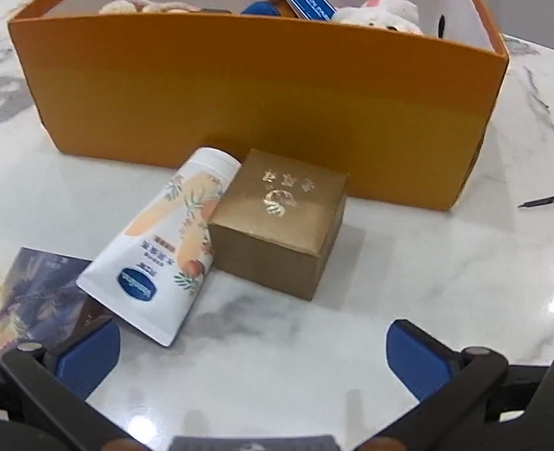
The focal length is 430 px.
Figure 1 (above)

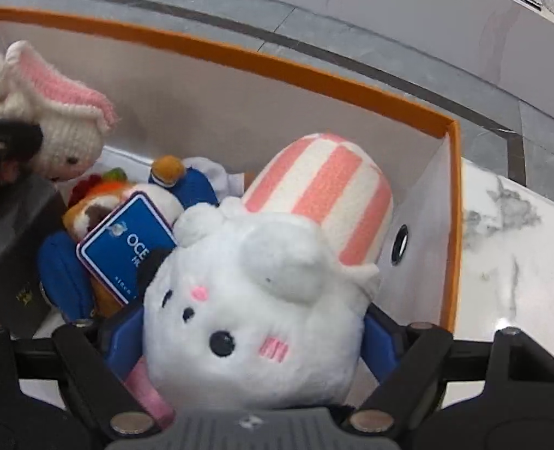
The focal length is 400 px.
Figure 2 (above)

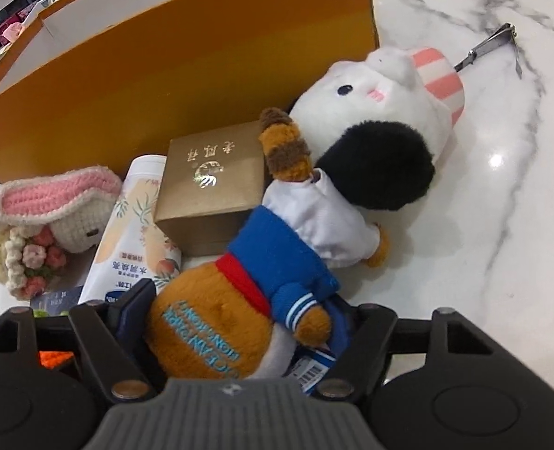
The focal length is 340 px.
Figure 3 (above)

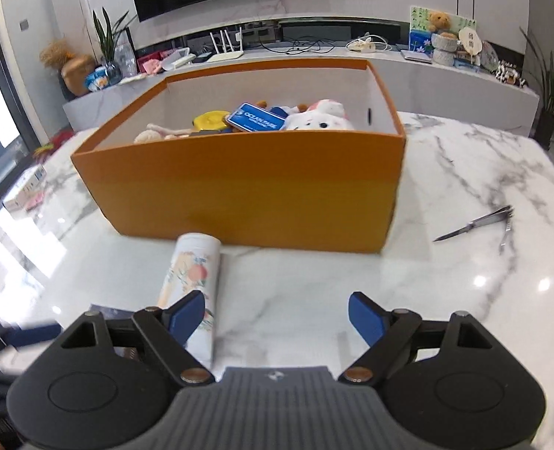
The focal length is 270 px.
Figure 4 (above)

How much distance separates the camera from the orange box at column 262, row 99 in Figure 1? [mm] 212mm from the camera.
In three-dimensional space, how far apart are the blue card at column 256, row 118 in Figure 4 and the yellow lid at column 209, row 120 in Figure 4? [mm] My estimate is 66mm.
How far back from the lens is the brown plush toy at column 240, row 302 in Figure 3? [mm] Close to 108mm.
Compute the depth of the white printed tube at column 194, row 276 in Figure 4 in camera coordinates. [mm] The depth is 191mm.
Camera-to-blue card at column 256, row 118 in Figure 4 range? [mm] That's 251mm.
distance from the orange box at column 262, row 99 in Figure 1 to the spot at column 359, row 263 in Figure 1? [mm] Close to 99mm.
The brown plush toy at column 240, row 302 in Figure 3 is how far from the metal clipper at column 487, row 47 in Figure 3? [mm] They're about 257mm apart.
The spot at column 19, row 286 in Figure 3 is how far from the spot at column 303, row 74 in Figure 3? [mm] It comes to 198mm.
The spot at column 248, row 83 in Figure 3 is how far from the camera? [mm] That's 168mm.
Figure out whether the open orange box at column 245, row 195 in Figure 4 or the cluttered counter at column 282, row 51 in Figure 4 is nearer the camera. That's the open orange box.
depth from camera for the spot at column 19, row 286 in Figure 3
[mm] About 156mm.
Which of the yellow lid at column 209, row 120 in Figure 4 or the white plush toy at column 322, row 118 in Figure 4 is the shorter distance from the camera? The white plush toy is nearer.
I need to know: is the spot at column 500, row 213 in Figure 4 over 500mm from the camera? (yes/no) no
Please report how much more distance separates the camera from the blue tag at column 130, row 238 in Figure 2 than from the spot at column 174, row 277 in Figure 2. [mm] The blue tag at column 130, row 238 in Figure 2 is 47mm farther back.
